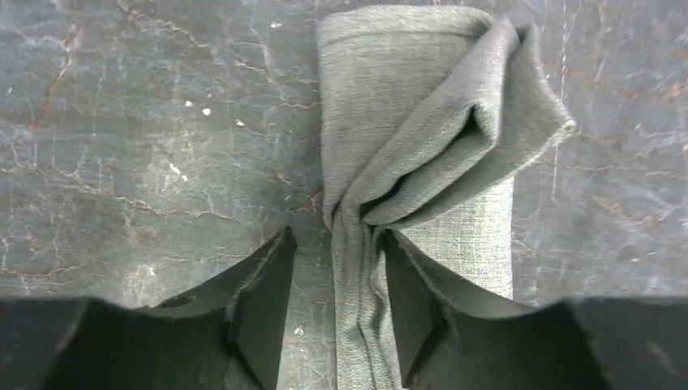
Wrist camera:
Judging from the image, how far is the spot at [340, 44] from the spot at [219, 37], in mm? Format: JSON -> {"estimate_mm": 50}
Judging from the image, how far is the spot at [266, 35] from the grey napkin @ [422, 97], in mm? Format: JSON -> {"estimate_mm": 69}
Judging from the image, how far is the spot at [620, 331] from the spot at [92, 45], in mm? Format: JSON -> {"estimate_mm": 170}
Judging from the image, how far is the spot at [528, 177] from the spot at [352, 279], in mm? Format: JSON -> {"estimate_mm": 104}
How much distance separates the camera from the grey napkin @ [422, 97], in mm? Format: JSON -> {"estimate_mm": 127}
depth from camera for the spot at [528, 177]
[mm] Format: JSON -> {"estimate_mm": 175}
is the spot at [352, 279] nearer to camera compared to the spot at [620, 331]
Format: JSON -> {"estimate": false}
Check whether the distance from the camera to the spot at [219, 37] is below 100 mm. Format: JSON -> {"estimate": false}
